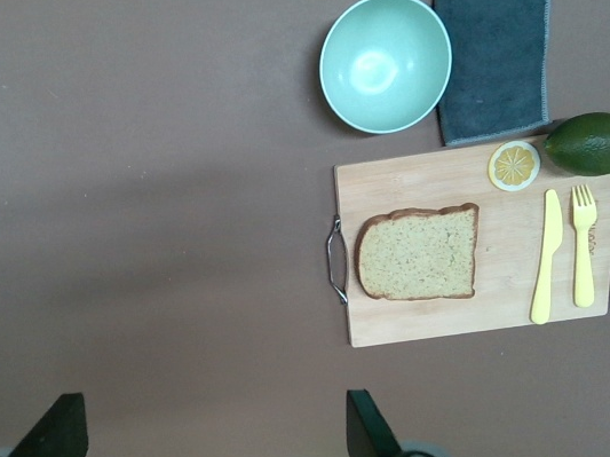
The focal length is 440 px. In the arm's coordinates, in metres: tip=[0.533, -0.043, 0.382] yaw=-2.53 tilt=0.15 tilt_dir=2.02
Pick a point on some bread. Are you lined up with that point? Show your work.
Bread: pixel (416, 252)
Going straight down, the gripper lands at: (241, 205)
Offset right in the picture ≈ 0.211 m
Offset up in the picture ≈ -0.058 m
Picture right, in the arm's axes = (cos(yaw), sin(yaw)) = (cos(-2.53), sin(-2.53)) = (-0.819, -0.574)
Picture up, in the arm's axes = (-sin(yaw), cos(yaw)) = (0.574, -0.819)
Move = offset right × picture right + offset up × picture up = 0.211 × (-0.819, -0.574) + (-0.058) × (0.574, -0.819) = (-0.206, -0.074) m
Target = tip + move = (0.533, -0.043) + (-0.206, -0.074) = (0.327, -0.117) m
Distance to move = √((-0.206)² + (-0.074)²) = 0.219 m
Lined up (within 0.02 m)? 0.219 ≥ 0.02, so no
